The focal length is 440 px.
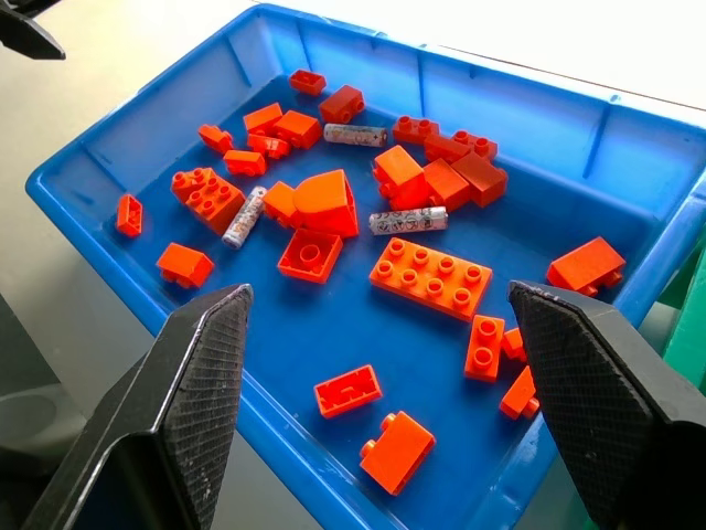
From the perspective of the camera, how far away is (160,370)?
2.53 inches

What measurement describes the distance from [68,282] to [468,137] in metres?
0.297

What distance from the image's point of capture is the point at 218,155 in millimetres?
346

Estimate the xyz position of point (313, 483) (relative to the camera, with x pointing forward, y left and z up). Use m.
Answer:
(0.149, 0.012, -0.075)

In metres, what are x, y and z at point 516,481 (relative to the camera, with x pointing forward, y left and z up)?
(0.133, -0.052, -0.067)

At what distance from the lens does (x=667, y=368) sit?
0.063 metres

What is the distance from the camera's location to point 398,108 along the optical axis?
1.004 ft

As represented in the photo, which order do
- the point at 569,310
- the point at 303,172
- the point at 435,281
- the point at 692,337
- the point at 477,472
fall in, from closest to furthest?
the point at 569,310 < the point at 692,337 < the point at 477,472 < the point at 435,281 < the point at 303,172

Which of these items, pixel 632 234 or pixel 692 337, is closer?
pixel 692 337

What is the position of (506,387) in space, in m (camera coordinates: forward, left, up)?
(0.199, -0.073, -0.056)

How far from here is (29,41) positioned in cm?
29.8

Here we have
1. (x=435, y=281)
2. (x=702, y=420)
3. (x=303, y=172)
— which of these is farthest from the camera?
(x=303, y=172)

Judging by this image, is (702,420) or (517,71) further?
(517,71)

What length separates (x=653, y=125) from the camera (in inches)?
7.82

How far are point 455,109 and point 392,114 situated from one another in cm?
5.7

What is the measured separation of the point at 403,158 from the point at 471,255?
0.235 ft

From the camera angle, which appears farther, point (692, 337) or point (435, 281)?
point (435, 281)

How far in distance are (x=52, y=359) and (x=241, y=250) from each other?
5.70 inches

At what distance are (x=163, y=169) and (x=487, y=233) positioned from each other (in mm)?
256

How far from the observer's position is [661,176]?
21.0 cm

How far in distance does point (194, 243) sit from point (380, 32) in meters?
0.187

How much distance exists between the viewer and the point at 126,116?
1.027 feet

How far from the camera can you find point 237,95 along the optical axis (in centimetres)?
36.8
